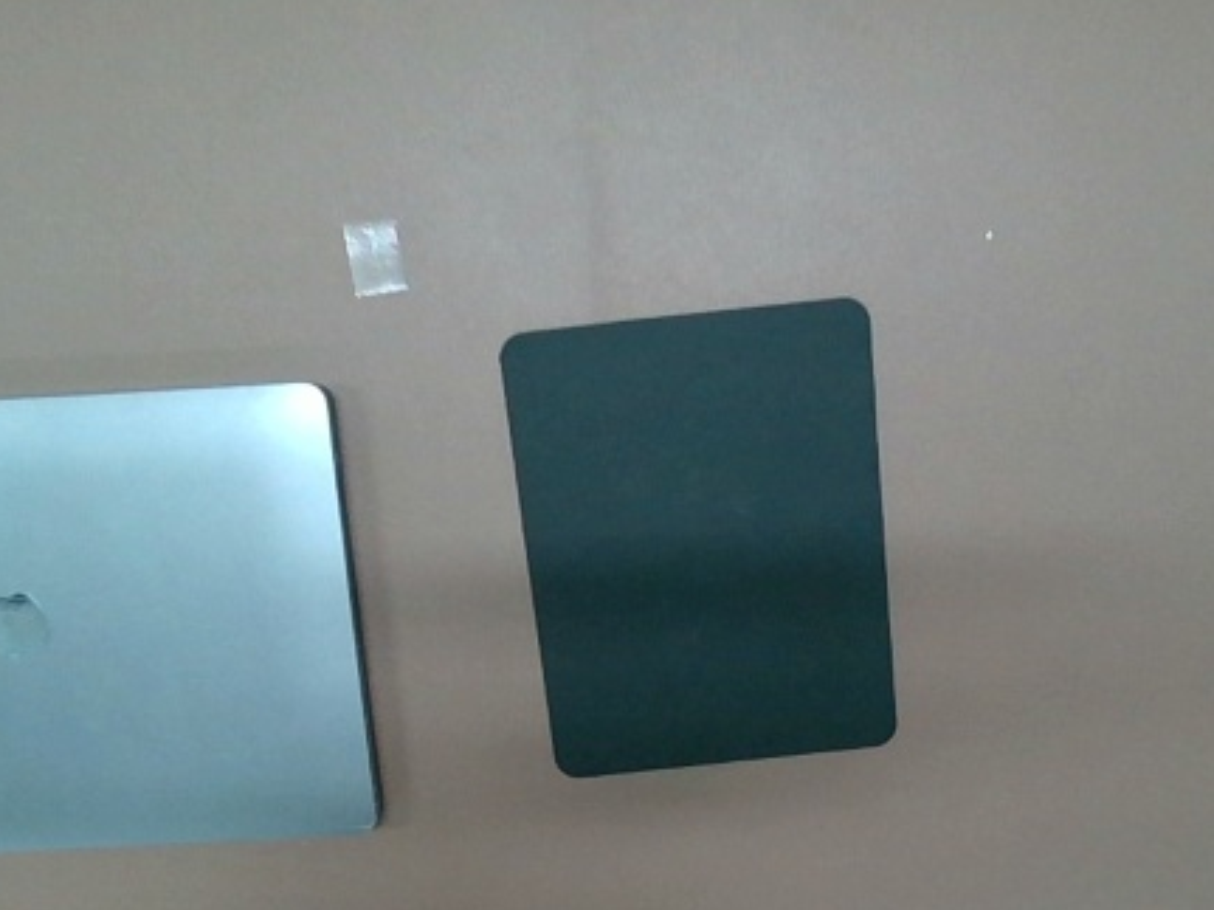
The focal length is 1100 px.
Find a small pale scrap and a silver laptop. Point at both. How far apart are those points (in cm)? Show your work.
Small pale scrap: at (376, 269), depth ≈ 46.7 cm
Silver laptop: at (57, 621), depth ≈ 49.2 cm
Offset across the image ≈ 21.4 cm
Depth offset = 49.2 − 46.7 = 2.5 cm
Total distance = √(offset across the image² + depth offset²) = √(21.4² + 2.5²) = 21.5 cm
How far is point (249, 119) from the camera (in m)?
0.454
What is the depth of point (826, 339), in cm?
47.6
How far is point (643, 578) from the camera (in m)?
0.499
